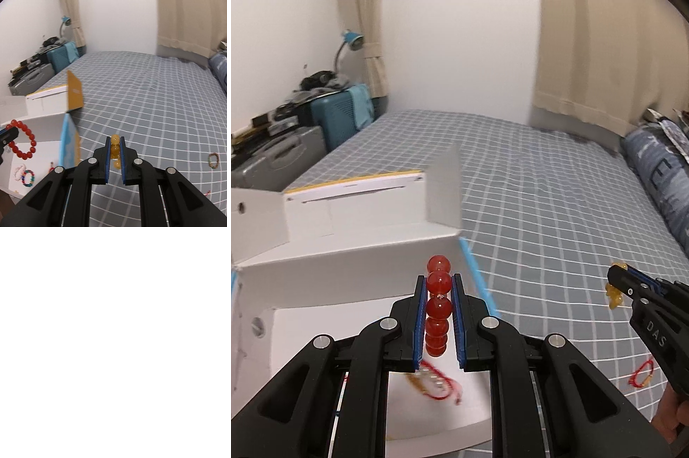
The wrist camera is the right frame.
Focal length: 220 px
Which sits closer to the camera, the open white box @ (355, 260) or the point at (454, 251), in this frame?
open white box @ (355, 260)
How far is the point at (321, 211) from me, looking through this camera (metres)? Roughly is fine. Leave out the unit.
0.41
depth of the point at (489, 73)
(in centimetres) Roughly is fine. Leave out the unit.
92
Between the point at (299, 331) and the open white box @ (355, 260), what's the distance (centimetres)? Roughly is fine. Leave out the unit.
17
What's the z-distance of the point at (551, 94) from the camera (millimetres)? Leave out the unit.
845
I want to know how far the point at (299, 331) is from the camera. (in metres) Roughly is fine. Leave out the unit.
0.24
